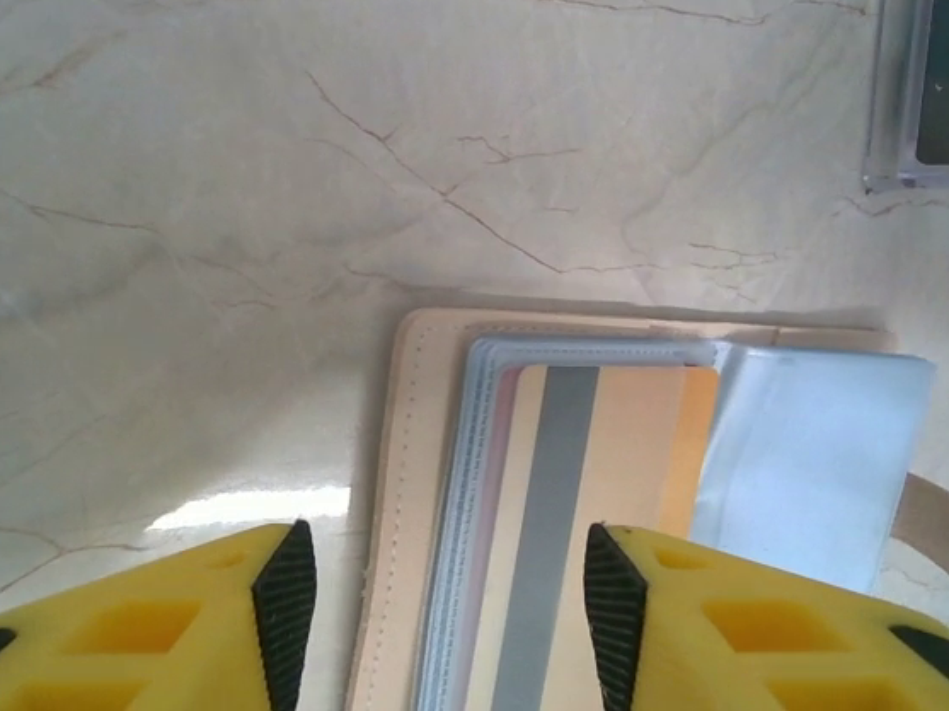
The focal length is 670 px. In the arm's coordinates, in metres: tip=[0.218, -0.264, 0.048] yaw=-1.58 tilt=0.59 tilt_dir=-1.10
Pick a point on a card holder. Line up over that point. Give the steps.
Card holder: at (413, 476)
Spot straight below the gripper: (357, 473)
Error right in the image ≈ 0.011 m
Error up in the image ≈ -0.003 m
Image right, in the arm's axes = (cos(yaw), sin(yaw)) = (cos(-1.58), sin(-1.58)) = (-0.009, -1.000)
Image up, in the arm's axes = (-sin(yaw), cos(yaw)) = (1.000, -0.009)
Move = error right × image right + error up × image up = 0.011 × (-0.009, -1.000) + (-0.003) × (1.000, -0.009) = (-0.003, -0.011) m
Target = tip + move = (0.218, -0.264) + (-0.003, -0.011) = (0.215, -0.275) m
Distance to move = √((-0.003)² + (-0.011)²) = 0.011 m
Lined up to begin with (within 0.02 m)? 0.011 < 0.02, so yes
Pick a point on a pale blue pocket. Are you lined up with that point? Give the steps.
Pale blue pocket: at (813, 459)
Spot straight below the gripper: (357, 473)
Error right in the image ≈ 0.117 m
Error up in the image ≈ -0.018 m (as if seen from straight overhead; perspective puts the point's pixel above the landing spot)
Image right, in the arm's axes = (cos(yaw), sin(yaw)) = (cos(-1.58), sin(-1.58)) = (-0.009, -1.000)
Image up, in the arm's axes = (-sin(yaw), cos(yaw)) = (1.000, -0.009)
Move = error right × image right + error up × image up = 0.117 × (-0.009, -1.000) + (-0.018) × (1.000, -0.009) = (-0.019, -0.117) m
Target = tip + move = (0.218, -0.264) + (-0.019, -0.117) = (0.199, -0.381) m
Distance to move = √((-0.019)² + (-0.117)²) = 0.119 m
Lined up (within 0.02 m)? 0.119 ≥ 0.02, so no
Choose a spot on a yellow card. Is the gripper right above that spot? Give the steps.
Yellow card: at (636, 444)
Spot straight below the gripper: (357, 473)
Error right in the image ≈ 0.060 m
Error up in the image ≈ -0.003 m
Image right, in the arm's axes = (cos(yaw), sin(yaw)) = (cos(-1.58), sin(-1.58)) = (-0.009, -1.000)
Image up, in the arm's axes = (-sin(yaw), cos(yaw)) = (1.000, -0.009)
Move = error right × image right + error up × image up = 0.060 × (-0.009, -1.000) + (-0.003) × (1.000, -0.009) = (-0.004, -0.060) m
Target = tip + move = (0.218, -0.264) + (-0.004, -0.060) = (0.214, -0.324) m
Distance to move = √((-0.004)² + (-0.060)²) = 0.060 m
Lined up (within 0.02 m)? 0.060 ≥ 0.02, so no
